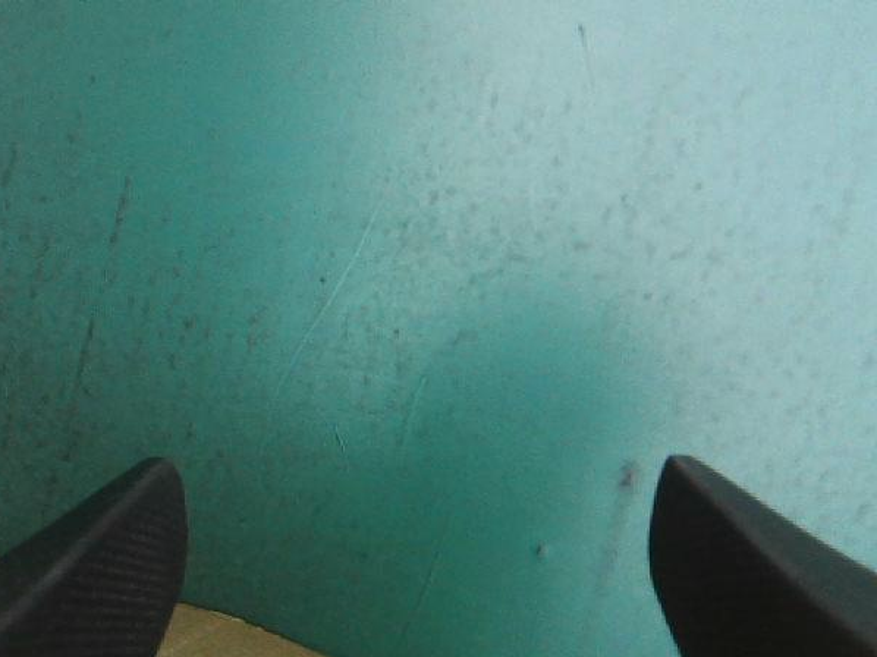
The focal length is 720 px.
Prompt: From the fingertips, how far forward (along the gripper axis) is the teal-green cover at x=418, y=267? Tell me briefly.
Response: 131 mm in the pointing direction.

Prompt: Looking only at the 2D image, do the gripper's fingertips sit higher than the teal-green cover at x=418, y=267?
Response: No.

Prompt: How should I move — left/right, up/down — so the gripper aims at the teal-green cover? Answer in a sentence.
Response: Slide 2 mm to the right and 3 mm up.

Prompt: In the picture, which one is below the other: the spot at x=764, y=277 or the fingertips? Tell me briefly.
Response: The fingertips appear below the spot at x=764, y=277 in the picture.

